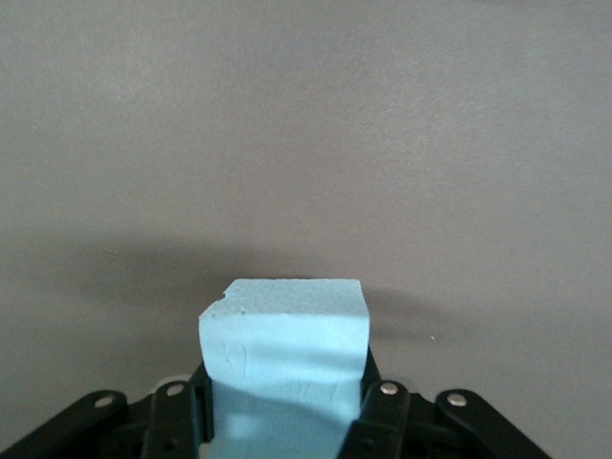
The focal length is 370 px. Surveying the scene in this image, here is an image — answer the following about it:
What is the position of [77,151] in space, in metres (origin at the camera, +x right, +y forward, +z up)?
(-0.135, 0.215, 0.047)

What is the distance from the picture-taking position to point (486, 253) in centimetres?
22.0

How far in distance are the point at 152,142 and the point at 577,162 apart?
0.811 ft

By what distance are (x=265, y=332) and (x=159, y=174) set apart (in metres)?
0.132

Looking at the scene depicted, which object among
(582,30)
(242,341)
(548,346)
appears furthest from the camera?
(548,346)

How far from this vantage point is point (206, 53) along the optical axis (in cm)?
20.8

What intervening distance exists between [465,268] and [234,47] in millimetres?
186

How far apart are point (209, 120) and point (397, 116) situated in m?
0.108

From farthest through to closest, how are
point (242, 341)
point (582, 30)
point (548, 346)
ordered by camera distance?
1. point (548, 346)
2. point (582, 30)
3. point (242, 341)

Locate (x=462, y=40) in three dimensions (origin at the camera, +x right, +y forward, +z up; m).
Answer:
(0.086, 0.206, 0.107)

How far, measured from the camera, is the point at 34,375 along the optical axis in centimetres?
23.2

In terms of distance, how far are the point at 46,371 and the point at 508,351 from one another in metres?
0.289

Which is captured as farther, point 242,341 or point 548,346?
point 548,346

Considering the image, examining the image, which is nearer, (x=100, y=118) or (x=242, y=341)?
(x=242, y=341)

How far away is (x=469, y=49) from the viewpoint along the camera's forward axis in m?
0.207

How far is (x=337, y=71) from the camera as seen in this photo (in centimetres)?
20.9

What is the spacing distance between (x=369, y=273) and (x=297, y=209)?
2.25 inches

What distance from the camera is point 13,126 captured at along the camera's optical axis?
21.4cm

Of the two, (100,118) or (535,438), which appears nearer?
(100,118)

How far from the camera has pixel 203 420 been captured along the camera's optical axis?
125mm

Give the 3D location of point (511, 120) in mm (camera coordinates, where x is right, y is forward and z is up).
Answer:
(116, 211, 64)

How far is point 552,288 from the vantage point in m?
0.222

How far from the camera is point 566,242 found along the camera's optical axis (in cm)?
21.9
